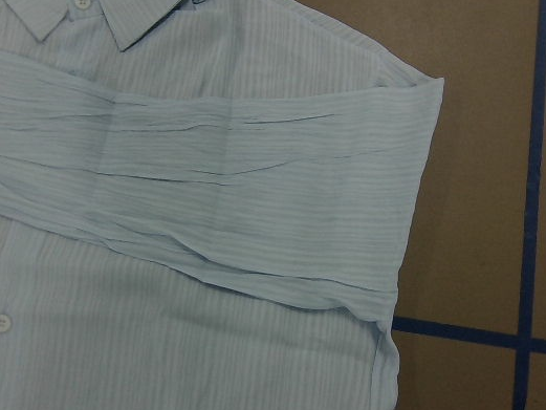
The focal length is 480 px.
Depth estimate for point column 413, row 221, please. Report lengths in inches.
14.4 inches
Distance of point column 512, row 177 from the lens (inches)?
14.7 inches
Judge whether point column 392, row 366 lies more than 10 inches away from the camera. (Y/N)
Y
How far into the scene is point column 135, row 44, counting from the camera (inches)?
15.1 inches
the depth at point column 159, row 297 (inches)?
13.6 inches
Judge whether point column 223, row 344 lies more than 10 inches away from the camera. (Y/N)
Y
